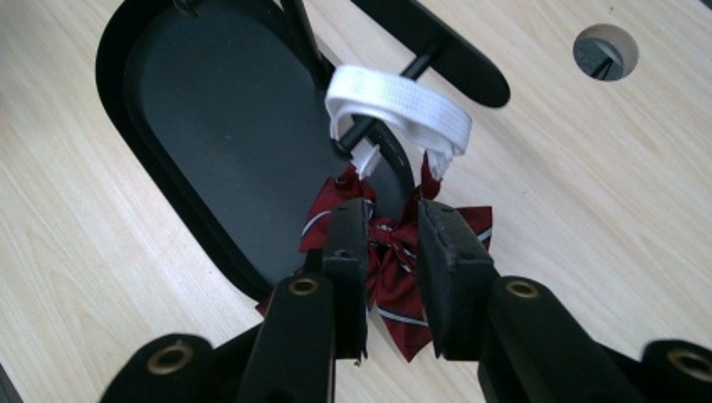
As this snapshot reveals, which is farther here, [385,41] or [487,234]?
[385,41]

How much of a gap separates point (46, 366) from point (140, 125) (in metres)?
0.20

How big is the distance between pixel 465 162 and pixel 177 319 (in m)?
0.25

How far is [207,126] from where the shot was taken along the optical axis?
0.976ft

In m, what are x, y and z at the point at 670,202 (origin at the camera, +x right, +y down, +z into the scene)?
(0.231, 0.001, 0.266)

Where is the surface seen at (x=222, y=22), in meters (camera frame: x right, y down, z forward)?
(-0.114, -0.153, 0.310)

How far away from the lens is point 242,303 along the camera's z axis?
0.901ft

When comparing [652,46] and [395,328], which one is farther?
[652,46]

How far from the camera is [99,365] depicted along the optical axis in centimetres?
27.5

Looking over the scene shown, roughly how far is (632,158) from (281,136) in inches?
10.57

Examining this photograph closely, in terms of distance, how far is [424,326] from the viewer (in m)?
0.25

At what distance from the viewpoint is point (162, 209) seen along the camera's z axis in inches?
11.47

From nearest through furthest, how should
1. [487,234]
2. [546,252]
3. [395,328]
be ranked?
1. [487,234]
2. [395,328]
3. [546,252]

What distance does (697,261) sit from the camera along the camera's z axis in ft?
0.85

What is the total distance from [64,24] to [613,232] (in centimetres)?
49.1

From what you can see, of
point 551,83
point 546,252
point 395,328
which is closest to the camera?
point 395,328

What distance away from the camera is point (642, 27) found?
288 millimetres

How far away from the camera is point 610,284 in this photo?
0.851 ft

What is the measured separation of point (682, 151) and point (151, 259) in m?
0.41

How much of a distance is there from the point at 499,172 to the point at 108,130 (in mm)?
323

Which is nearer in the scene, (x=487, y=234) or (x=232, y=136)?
(x=487, y=234)

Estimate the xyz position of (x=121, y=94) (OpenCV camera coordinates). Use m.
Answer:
(-0.197, -0.090, 0.305)

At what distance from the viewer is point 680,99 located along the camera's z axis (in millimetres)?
277
